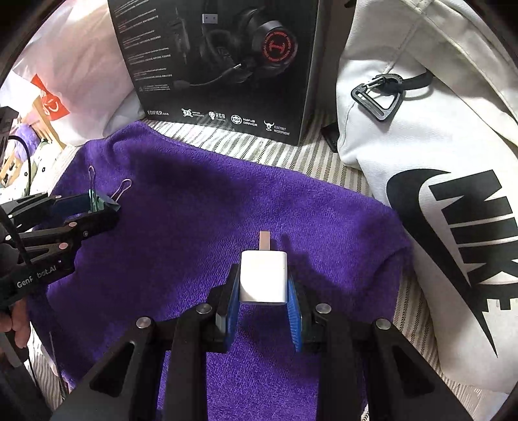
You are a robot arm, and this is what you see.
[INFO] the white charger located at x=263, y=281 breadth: 25mm
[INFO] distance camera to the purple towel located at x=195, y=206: 146mm
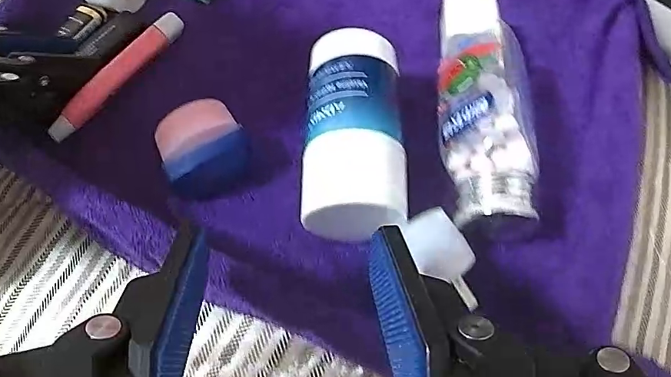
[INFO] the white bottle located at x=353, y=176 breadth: 32mm
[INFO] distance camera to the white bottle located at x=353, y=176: 146mm
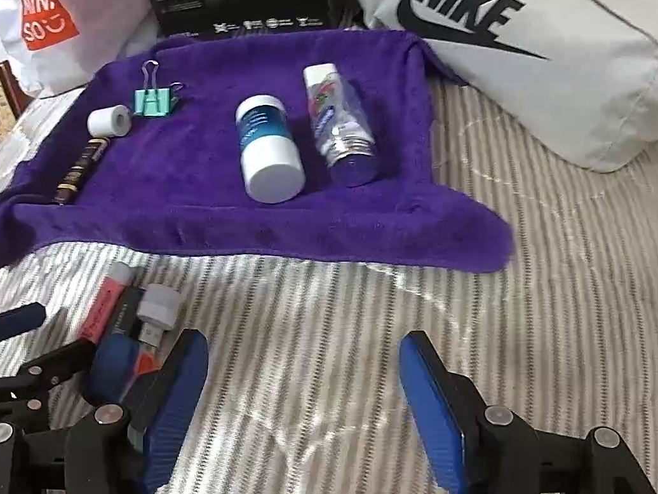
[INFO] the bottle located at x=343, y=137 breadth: 36mm
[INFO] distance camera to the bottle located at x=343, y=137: 235mm
